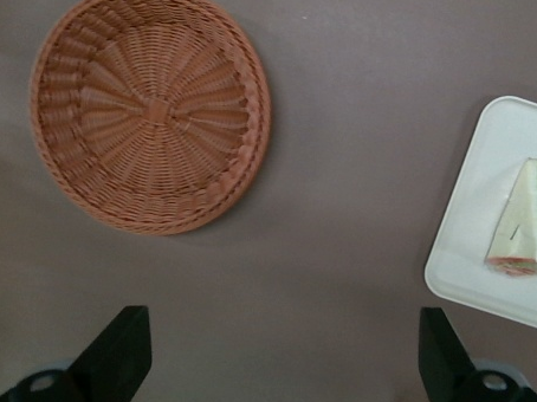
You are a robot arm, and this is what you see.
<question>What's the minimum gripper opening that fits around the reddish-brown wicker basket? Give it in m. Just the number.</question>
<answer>0.290</answer>
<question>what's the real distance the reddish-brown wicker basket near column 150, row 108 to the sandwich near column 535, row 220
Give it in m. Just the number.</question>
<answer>0.471</answer>
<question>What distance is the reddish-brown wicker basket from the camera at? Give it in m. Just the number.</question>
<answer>0.572</answer>
